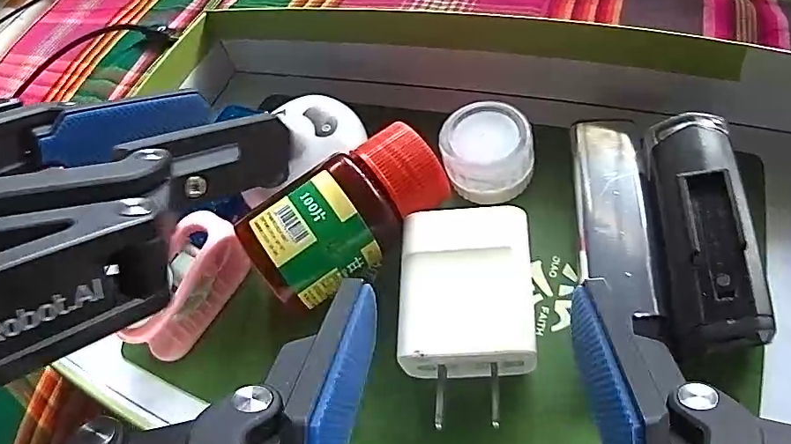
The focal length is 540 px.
Setting something down next to the white charger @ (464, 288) but not between the white charger and the red-capped bottle @ (332, 225), which side of the white charger should it go, left or right?
Answer: right
If the red-capped bottle @ (332, 225) and the white charger swapped places, would the red-capped bottle @ (332, 225) end up farther left in the picture?
Answer: no
After a left-right mirror of this image, would the pink oblong holder @ (219, 268) sit in the left or right half?
Answer: right
